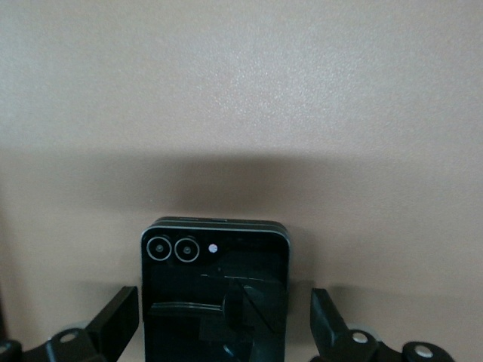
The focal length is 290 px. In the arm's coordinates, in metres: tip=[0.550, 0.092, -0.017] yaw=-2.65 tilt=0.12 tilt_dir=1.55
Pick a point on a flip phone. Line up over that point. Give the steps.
Flip phone: at (214, 290)
Going straight down, the gripper lands at: (225, 294)
Error right in the picture: about -0.001 m
Error up in the picture: about 0.017 m
Picture right, in the arm's axes = (cos(yaw), sin(yaw)) = (cos(-2.65), sin(-2.65)) = (-0.882, -0.472)
Picture up, in the arm's axes = (-sin(yaw), cos(yaw)) = (0.472, -0.882)
Move = error right * picture right + error up * picture up = -0.001 * (-0.882, -0.472) + 0.017 * (0.472, -0.882) = (0.009, -0.015) m
Target = tip + move = (0.550, 0.092) + (0.009, -0.015) = (0.559, 0.077) m
Distance to move = sqrt(0.009^2 + (-0.015)^2) = 0.017 m
Lined up before moving (within 0.02 m)? 0.017 < 0.02, so yes
